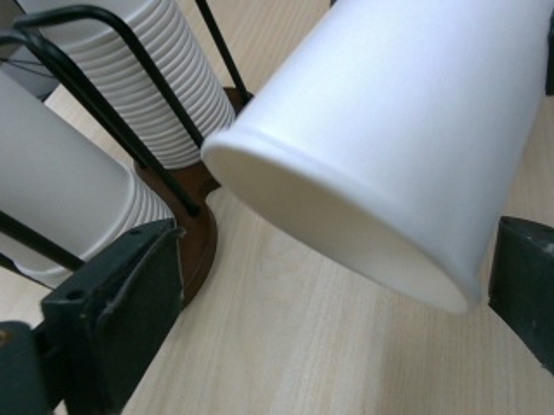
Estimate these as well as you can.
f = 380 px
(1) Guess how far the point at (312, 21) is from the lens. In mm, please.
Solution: The point at (312, 21) sits about 353 mm away.
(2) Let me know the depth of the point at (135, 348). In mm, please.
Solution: The depth is 73 mm.
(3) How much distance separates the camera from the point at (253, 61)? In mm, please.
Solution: Around 344 mm.
